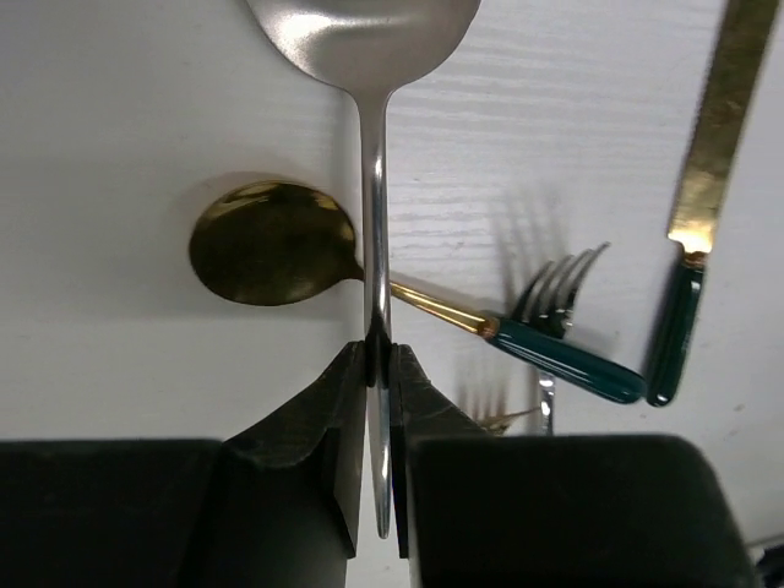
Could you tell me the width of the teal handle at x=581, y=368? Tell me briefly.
roughly 1.2 centimeters
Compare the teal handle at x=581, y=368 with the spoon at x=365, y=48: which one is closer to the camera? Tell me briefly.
I'd say the spoon.
